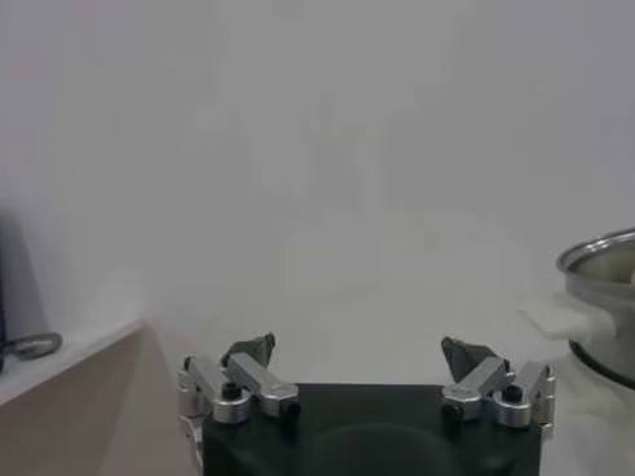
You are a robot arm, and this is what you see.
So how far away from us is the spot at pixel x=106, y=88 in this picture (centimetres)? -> 70.8 cm
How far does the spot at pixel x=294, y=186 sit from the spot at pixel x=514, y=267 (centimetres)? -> 36.0 cm
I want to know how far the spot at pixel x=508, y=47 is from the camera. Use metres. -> 0.615 m
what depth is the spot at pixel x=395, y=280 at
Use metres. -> 0.660 m
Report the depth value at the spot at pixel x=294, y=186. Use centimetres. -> 67.3 cm
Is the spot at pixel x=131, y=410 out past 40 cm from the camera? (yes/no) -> Yes
